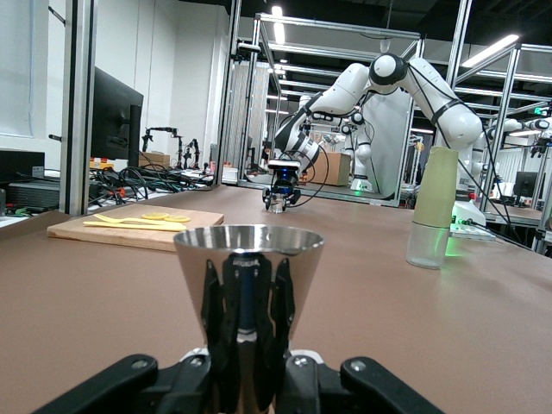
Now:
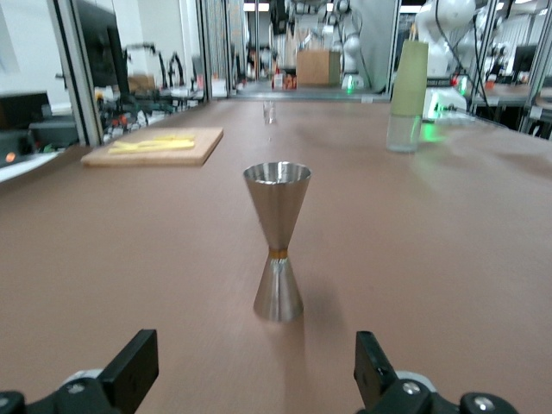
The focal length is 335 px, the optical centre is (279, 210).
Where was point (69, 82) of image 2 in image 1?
[64, 145]
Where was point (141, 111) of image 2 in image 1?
[142, 186]
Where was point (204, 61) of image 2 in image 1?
[219, 149]
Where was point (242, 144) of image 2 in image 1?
hidden
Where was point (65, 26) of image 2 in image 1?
[75, 91]
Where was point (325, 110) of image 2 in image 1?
[334, 209]
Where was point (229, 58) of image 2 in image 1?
[245, 150]
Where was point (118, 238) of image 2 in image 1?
[23, 356]
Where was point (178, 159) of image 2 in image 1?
[162, 243]
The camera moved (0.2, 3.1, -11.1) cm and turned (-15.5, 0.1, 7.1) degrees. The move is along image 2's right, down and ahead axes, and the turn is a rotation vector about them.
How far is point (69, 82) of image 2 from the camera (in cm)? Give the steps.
In image 1: (64, 145)
Lens distortion: small
Without the rotation = (64, 145) rotated by (15.5, -0.1, -7.1) degrees = (32, 74)
Disparity in x = 32 − 69 = -37 px
Pixels from centre = 32 − 279 = -247 px
Depth = (focal length × move right − pixels from centre × move ahead) / disparity = (335 × 0.2 − (-247) × (-11.1)) / (-37) = (67 − 2741.7) / (-37) = -2674.7 / (-37) = 72.3 cm
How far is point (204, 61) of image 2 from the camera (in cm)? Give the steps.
In image 1: (219, 149)
Lens distortion: small
Without the rotation = (219, 149) rotated by (15.5, -0.1, -7.1) degrees = (199, 57)
Disparity in x = 199 − 204 = -5 px, too small to triangulate
Depth ≈ 180.1 cm
